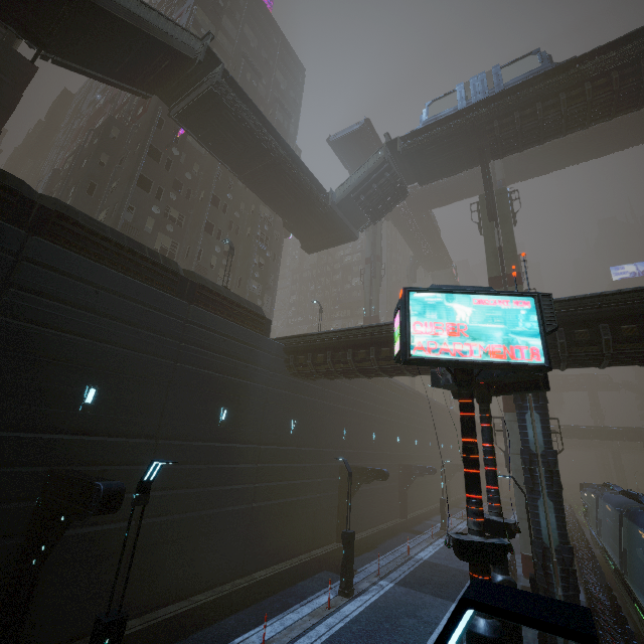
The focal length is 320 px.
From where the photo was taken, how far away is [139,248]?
1405cm

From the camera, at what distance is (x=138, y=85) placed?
1962cm

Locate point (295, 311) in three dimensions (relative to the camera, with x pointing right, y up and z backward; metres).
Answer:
(-6.38, 2.53, -77.06)

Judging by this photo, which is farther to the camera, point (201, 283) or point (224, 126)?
point (224, 126)

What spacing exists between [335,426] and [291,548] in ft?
27.1

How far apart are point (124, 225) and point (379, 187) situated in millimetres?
20146

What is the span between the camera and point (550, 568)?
10.9 meters

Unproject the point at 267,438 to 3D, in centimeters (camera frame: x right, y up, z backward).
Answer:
(-311, -658, -1823)

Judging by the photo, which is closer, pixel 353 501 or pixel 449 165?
pixel 353 501

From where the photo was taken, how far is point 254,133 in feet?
73.9

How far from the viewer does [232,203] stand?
3197cm

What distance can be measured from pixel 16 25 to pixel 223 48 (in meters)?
28.7

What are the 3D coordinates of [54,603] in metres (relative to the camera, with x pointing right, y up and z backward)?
(-8.15, -8.58, -9.83)

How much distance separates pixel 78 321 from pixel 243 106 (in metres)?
17.6

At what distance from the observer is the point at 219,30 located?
3609cm

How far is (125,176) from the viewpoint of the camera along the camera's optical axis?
953 inches

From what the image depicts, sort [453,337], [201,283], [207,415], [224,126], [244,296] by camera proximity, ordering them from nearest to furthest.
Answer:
[453,337]
[207,415]
[201,283]
[224,126]
[244,296]

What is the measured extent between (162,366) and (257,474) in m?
7.93

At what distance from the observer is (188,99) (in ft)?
69.1

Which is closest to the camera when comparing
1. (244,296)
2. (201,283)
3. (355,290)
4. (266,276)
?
(201,283)

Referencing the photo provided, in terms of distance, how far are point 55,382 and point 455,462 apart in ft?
186

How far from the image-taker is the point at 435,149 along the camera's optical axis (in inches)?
1027

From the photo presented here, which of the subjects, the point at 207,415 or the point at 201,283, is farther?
the point at 201,283
